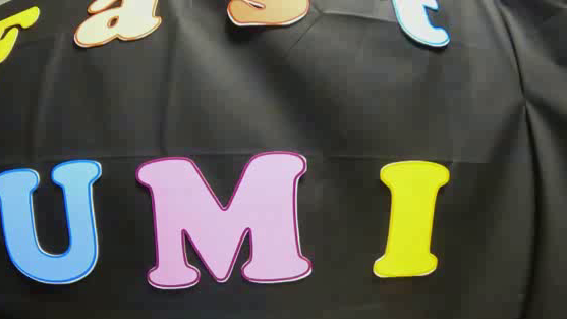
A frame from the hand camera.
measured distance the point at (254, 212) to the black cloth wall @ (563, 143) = 77.9 centimetres
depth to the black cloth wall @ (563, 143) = 59.0 centimetres
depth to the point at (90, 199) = 62.4 centimetres
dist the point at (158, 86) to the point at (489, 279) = 96.3 centimetres
